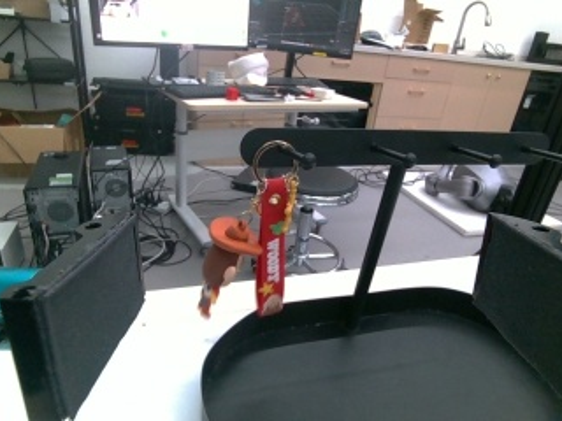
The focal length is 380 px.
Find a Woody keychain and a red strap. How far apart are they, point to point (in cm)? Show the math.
Woody keychain: at (237, 242), depth ≈ 25.8 cm
Red strap: at (274, 197), depth ≈ 24.9 cm
Offset across the image ≈ 3.9 cm
Depth offset = 25.8 - 24.9 = 0.9 cm
Total distance = √(offset across the image² + depth offset²) = √(3.9² + 0.9²) = 4.0 cm
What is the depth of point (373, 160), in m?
0.259
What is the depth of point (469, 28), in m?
3.190
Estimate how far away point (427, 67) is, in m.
2.720
